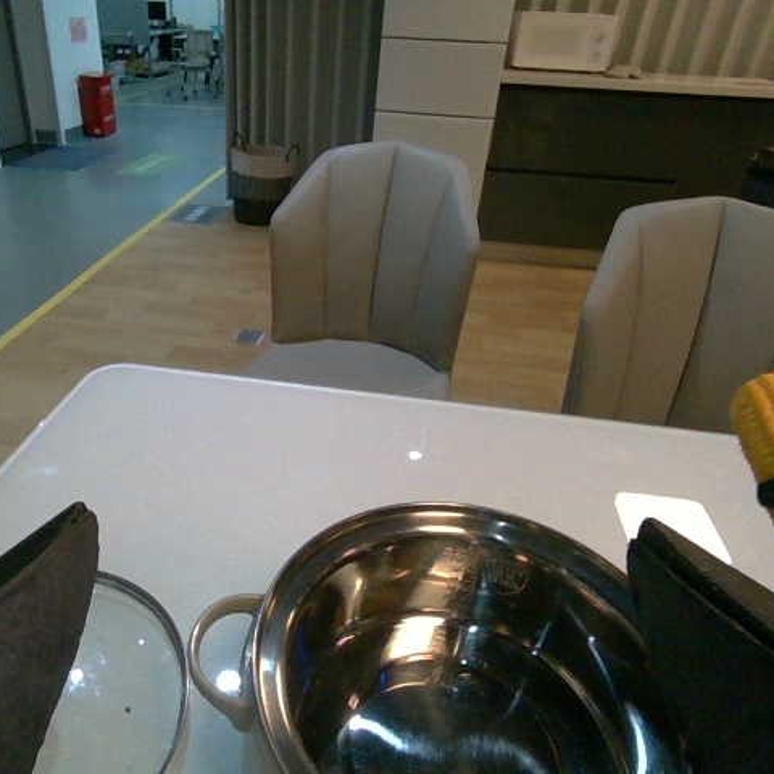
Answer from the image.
Q: For a straight-on approach to the pot at [429, 637], what lateral and vertical repositioning does the gripper need first (inches)? Positive means right and down.
A: (3.0, 11.2)
Q: Please estimate how far the pot at [429, 637] lies ahead of the gripper tips along its pointing axis. (in inches)
A: 8.4
